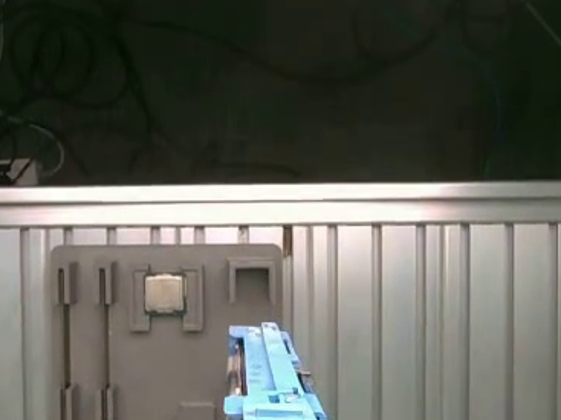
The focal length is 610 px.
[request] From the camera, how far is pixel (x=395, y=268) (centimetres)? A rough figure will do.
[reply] 55
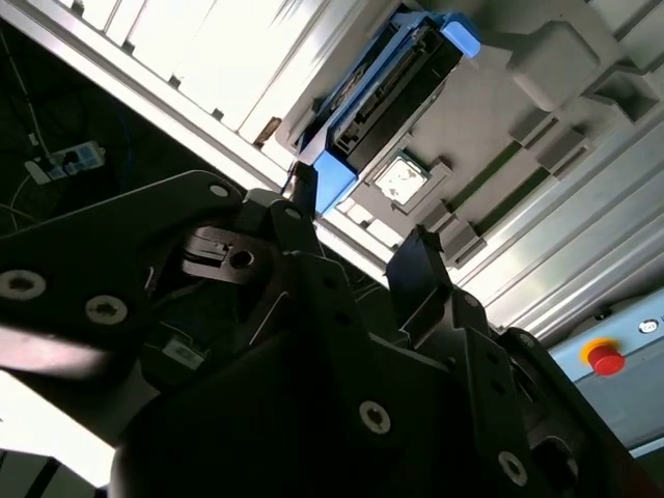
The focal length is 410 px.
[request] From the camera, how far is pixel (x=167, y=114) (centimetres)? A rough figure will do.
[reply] 33
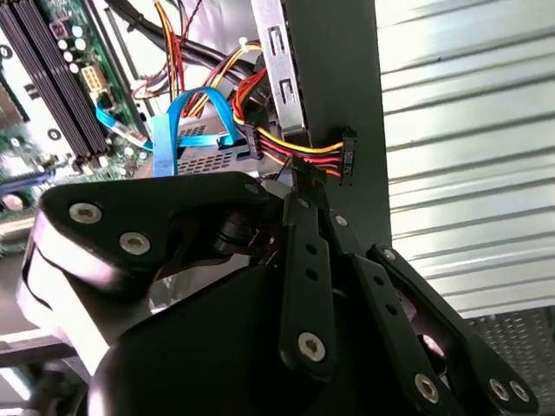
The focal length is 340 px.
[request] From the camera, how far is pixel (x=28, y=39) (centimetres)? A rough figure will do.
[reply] 28
